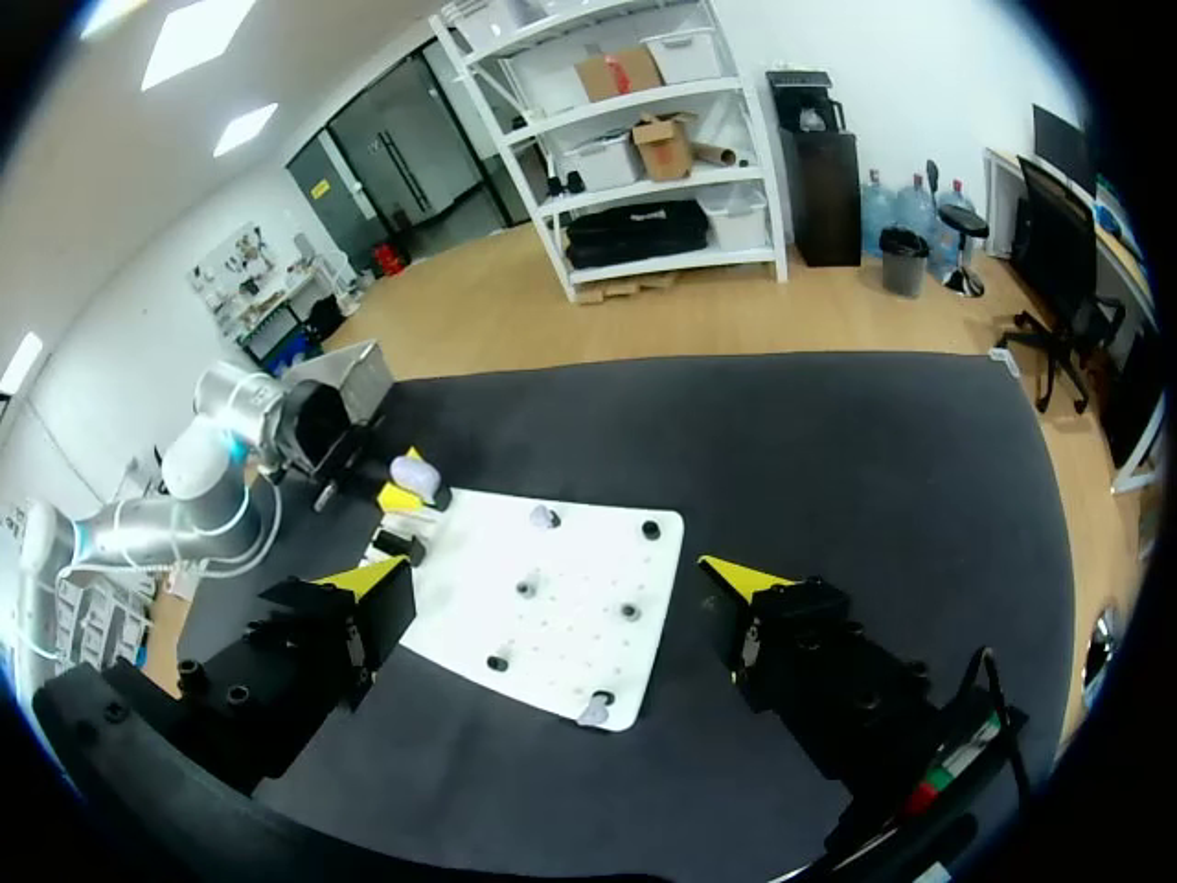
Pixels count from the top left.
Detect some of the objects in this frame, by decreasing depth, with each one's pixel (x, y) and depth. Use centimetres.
1. black fabric bag: [322, 321]; 381.6 cm
2. black fabric bag: [620, 234]; 178.7 cm
3. white metal shelf: [710, 256]; 167.4 cm
4. white plastic storage box: [736, 214]; 146.6 cm
5. white plastic storage box: [609, 160]; 139.3 cm
6. white metal shelf: [701, 173]; 132.9 cm
7. cardboard box: [664, 148]; 123.5 cm
8. black coffee machine: [821, 157]; 113.8 cm
9. white perforated board: [548, 606]; 25.9 cm

